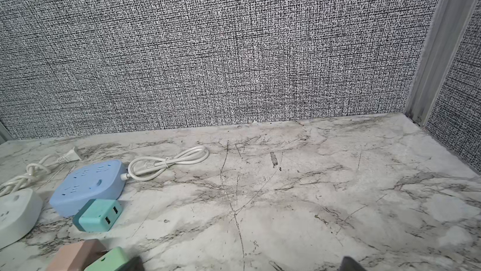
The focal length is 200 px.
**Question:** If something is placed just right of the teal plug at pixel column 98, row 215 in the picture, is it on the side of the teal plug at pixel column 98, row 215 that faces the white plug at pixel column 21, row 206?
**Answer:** no

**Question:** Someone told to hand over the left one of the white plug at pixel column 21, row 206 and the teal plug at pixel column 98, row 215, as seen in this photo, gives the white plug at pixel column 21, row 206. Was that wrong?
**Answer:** no

